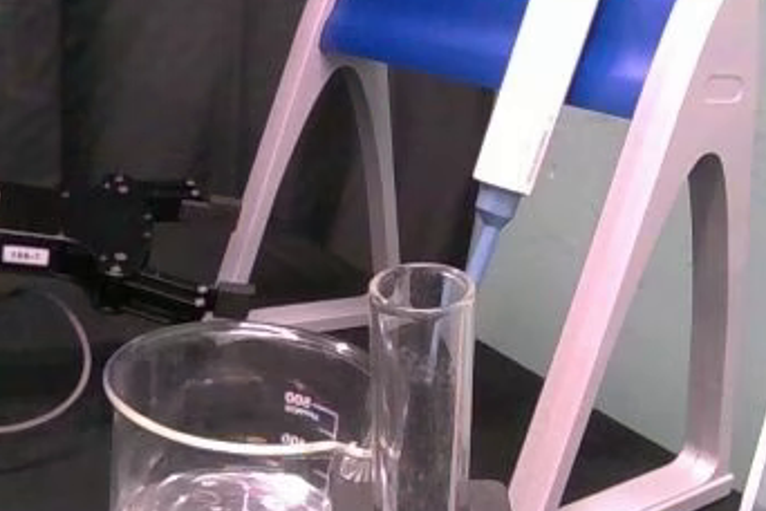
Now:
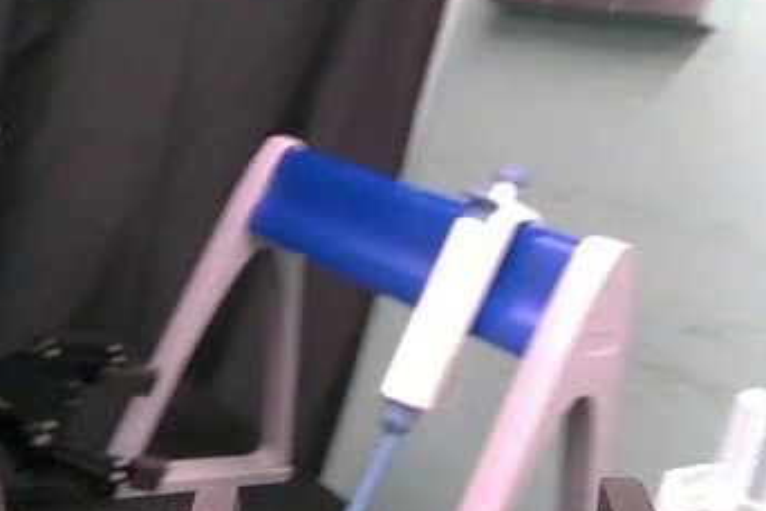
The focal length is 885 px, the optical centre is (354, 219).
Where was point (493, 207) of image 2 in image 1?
out of view
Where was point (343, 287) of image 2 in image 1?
[451, 130]
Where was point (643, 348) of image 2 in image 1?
out of view
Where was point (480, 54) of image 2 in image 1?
out of view
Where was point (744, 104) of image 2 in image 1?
out of view
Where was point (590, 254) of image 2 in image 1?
out of view
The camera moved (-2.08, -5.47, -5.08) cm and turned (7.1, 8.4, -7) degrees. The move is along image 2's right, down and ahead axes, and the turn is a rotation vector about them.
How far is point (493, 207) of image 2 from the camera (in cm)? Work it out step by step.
In image 1: out of view, so can't triangulate
Depth ~ 46.4 cm
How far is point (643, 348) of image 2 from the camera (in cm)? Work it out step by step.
In image 1: out of view, so can't triangulate
Depth ~ 85.0 cm
